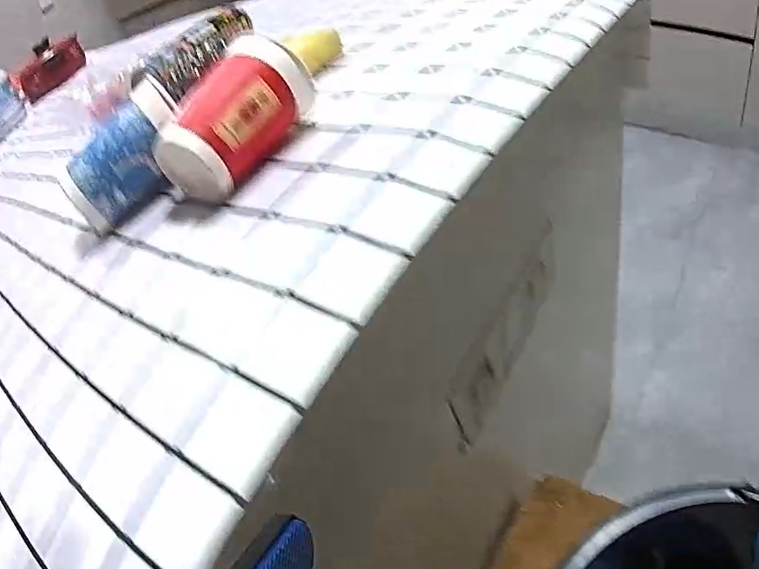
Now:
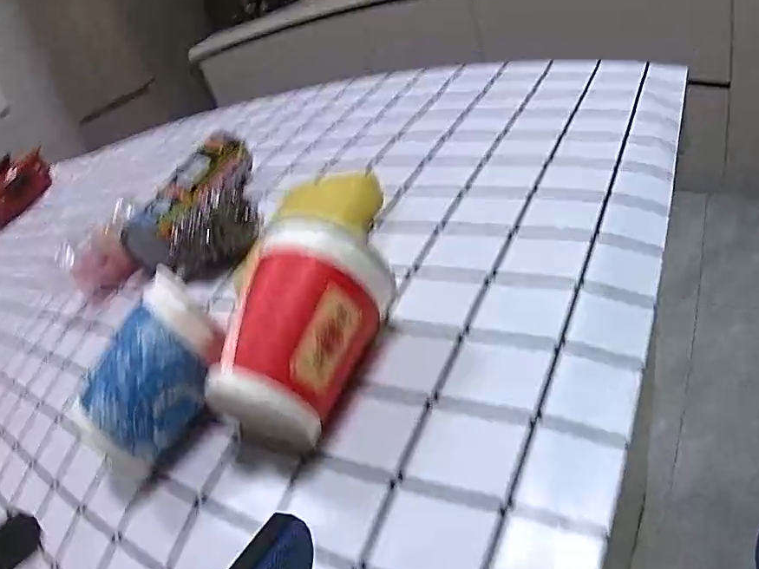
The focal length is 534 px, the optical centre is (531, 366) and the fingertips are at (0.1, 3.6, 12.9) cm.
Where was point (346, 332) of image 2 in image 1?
[265, 110]
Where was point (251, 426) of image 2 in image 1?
[188, 191]
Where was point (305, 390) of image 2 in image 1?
[221, 145]
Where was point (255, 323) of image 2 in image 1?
[198, 101]
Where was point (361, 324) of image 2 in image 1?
[279, 111]
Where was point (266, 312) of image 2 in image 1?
[208, 93]
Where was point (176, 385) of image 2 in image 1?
[139, 154]
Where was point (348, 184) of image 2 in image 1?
[313, 34]
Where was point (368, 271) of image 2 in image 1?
[293, 74]
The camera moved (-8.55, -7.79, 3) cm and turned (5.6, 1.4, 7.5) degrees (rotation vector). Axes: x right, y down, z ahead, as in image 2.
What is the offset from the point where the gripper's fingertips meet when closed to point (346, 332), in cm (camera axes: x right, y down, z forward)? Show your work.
Match in image 1: (265, 110)
Lens distortion: too large to triangulate
Estimated depth ≈ 21.4 cm
Right of the camera ≈ -7.7 cm
Down from the camera ≈ -1.4 cm
Offset = (right, down, depth) − fingertips = (-7.7, -1.4, 21.4) − (0.1, 3.6, 12.9) = (-7.8, -5.0, 8.5) cm
Between the fingers? no
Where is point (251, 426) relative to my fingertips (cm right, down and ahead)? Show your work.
Match in image 1: (188, 191)
Lens distortion: too large to triangulate
Estimated depth ≈ 21.2 cm
Right of the camera ≈ -12.4 cm
Down from the camera ≈ 2.7 cm
Offset = (right, down, depth) − fingertips = (-12.4, 2.7, 21.2) − (0.1, 3.6, 12.9) = (-12.5, -0.9, 8.3) cm
Between the fingers? no
